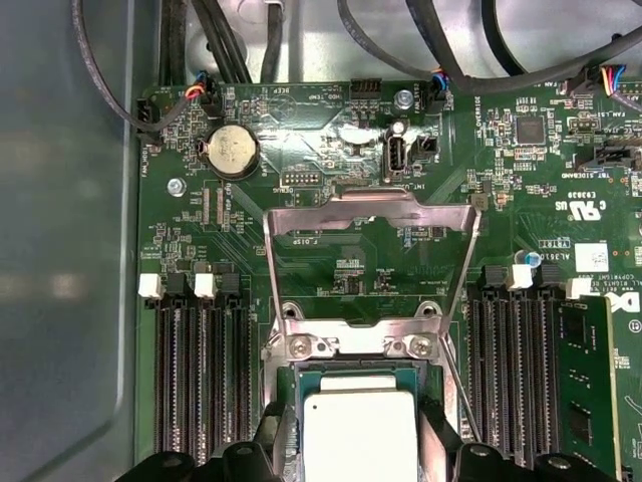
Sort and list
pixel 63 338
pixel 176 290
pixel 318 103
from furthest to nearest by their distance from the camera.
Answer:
pixel 318 103 → pixel 176 290 → pixel 63 338

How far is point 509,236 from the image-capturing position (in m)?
0.160

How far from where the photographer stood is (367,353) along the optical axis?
0.153 meters

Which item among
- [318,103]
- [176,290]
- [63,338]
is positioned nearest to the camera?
[63,338]

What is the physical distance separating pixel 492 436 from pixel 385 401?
4.5 cm

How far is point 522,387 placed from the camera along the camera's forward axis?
153 millimetres

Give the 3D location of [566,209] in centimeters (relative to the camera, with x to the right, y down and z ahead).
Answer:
(10.0, -1.5, 16.0)

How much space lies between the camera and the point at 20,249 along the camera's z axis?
0.105m

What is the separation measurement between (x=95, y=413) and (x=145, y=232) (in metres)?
0.069

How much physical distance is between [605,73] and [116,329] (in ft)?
0.678

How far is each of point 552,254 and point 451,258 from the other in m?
0.041

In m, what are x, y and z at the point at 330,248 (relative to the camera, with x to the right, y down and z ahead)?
(0.004, 0.001, 0.161)

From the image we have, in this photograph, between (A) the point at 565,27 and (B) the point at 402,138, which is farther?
(A) the point at 565,27

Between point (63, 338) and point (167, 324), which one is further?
point (167, 324)

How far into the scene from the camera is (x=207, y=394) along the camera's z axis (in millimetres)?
156

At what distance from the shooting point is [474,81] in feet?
0.498

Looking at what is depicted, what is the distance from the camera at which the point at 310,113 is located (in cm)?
16.5

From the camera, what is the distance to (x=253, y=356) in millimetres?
158

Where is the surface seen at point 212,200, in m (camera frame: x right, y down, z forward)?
(-0.044, -0.019, 0.164)

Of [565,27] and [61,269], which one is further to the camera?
[565,27]

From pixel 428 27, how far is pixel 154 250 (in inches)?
5.09

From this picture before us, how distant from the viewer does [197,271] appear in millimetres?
161

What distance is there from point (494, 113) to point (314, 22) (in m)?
0.091
